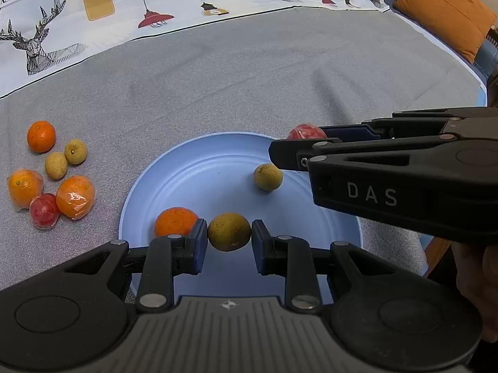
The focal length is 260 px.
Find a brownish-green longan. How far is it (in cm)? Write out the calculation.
Location: (229, 231)
Edge pixels: (229, 212), (229, 251)
Apparent span = 251 - 212 = 39 px
True span ≈ 2.2 cm
Distance = focal length · true span / apparent span = 260 · 2.2 / 39 = 14.7 cm
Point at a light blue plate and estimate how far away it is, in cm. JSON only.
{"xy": [175, 170], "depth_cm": 23.6}
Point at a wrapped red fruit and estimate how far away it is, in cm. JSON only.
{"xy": [43, 210], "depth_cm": 18.0}
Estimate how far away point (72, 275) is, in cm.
6.5
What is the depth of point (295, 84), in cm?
36.4
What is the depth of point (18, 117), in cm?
26.9
